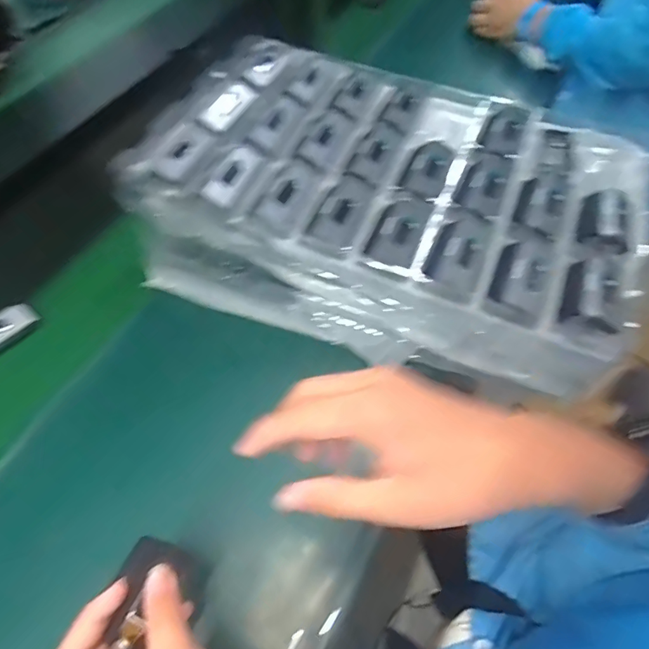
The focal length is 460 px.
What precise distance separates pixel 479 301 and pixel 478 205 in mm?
108

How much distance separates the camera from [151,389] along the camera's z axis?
1.806ft

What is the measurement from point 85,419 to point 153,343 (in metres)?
0.108

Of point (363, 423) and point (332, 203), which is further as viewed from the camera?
point (332, 203)

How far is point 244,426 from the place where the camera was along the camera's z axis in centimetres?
56.1

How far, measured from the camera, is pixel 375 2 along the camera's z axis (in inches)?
39.02

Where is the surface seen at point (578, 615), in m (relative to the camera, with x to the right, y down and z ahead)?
(0.202, 0.231, 0.365)

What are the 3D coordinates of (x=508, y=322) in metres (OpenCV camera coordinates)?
(0.160, -0.002, 0.396)

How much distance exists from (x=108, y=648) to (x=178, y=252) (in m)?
0.369

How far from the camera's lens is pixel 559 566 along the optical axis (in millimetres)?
488

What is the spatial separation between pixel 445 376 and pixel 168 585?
0.320m

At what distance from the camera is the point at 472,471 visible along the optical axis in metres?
0.245

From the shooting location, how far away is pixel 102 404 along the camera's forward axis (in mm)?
534

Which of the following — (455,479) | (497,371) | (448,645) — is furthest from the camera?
(448,645)

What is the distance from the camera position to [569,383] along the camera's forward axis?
15.92 inches

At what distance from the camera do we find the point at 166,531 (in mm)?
522

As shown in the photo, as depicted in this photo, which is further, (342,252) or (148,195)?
(148,195)

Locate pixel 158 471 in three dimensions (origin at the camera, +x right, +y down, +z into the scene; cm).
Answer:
(-19.0, 16.9, 54.1)

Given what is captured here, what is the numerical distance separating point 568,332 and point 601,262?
7.5 centimetres

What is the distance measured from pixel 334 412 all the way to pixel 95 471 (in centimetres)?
38.1

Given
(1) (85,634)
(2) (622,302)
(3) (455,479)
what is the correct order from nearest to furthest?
(3) (455,479) < (1) (85,634) < (2) (622,302)

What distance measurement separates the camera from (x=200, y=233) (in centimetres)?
48.7
